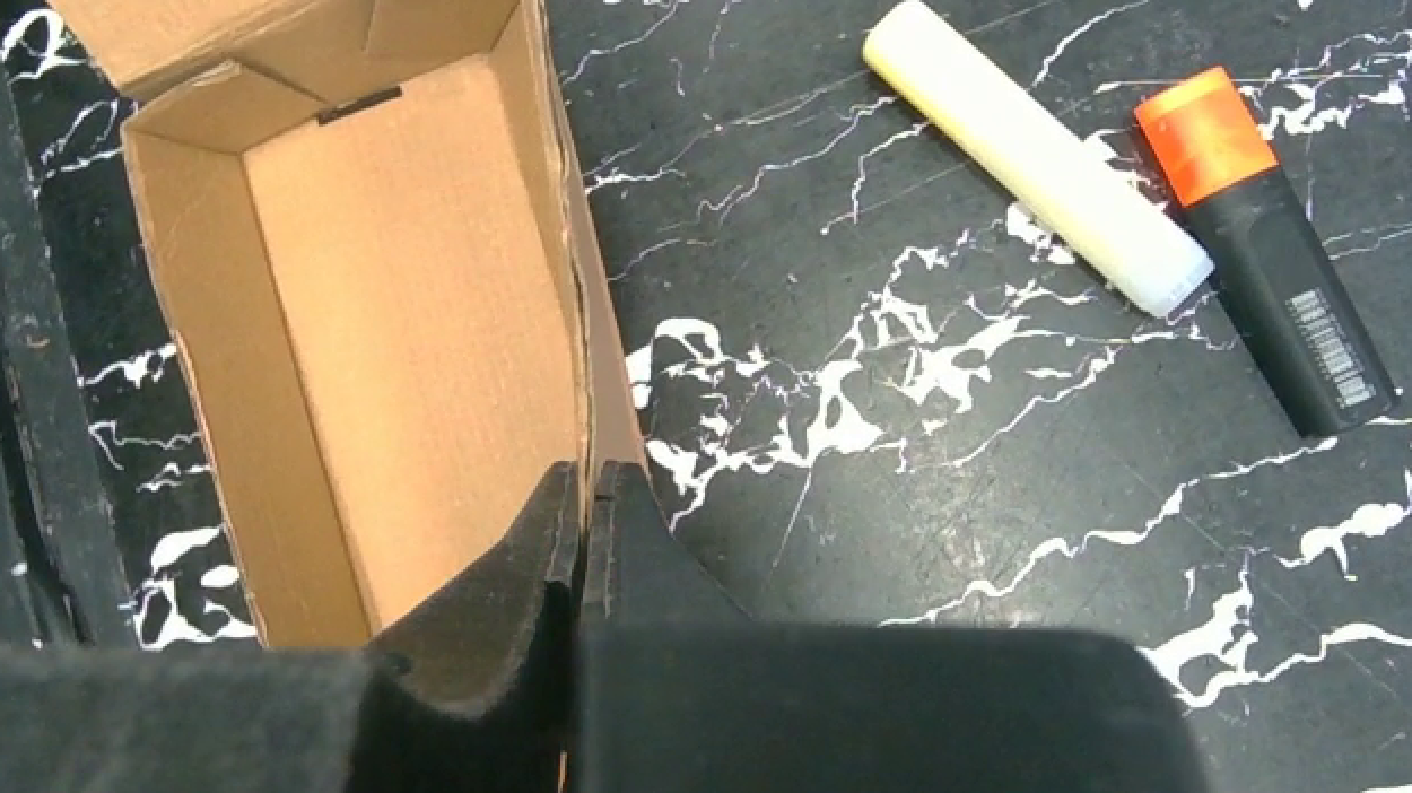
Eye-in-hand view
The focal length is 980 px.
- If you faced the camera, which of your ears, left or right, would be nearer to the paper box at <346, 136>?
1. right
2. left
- 1
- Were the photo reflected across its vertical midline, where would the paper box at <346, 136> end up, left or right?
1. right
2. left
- 1
